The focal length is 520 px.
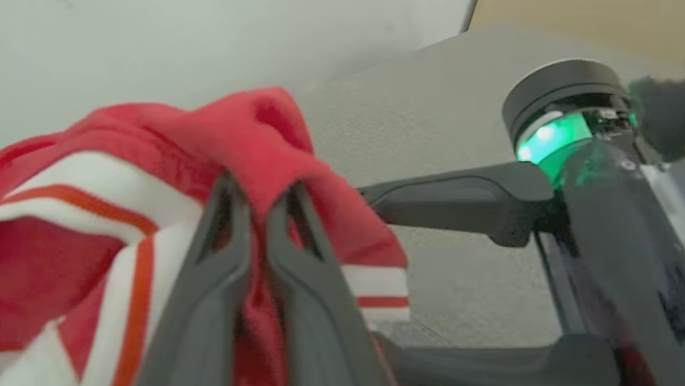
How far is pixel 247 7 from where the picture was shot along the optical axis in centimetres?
83.0

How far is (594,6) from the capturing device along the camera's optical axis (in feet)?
3.55

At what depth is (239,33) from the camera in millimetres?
842

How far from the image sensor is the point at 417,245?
505mm

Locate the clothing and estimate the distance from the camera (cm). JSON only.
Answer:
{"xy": [45, 247], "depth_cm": 11.5}

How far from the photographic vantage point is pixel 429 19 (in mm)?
1445

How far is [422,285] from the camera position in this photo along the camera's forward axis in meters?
0.48

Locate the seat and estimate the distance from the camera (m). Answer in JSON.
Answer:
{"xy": [436, 130], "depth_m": 0.715}

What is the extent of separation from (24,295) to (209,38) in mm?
734

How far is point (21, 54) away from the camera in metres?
0.54

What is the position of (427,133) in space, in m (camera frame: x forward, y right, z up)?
(0.699, 0.108, 0.079)

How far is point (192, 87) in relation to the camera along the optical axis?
80.6cm

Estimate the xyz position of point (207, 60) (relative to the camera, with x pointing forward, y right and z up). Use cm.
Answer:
(80.6, -21.9, 21.6)
